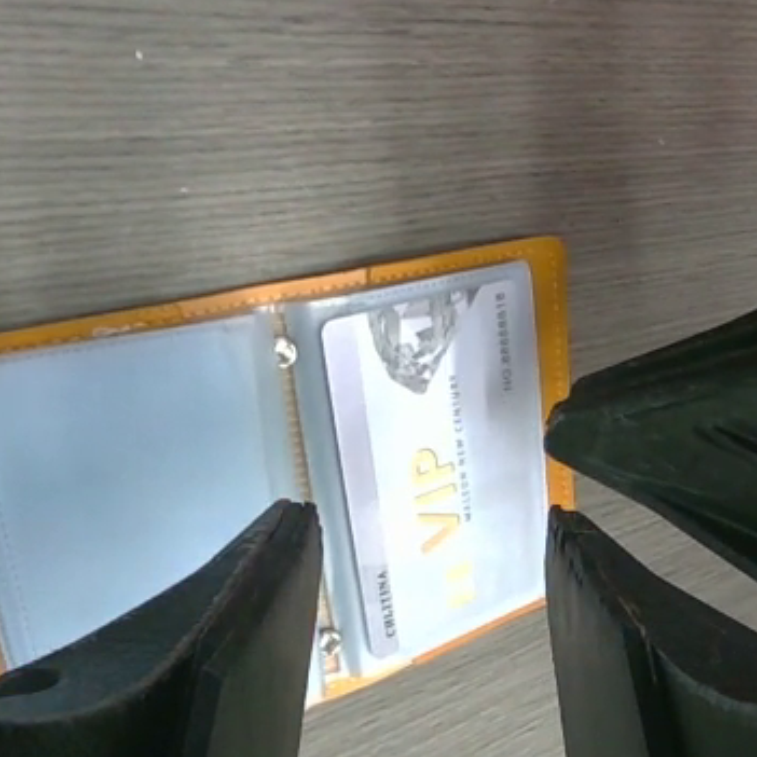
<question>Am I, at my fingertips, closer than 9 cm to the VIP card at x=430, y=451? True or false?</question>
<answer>true</answer>
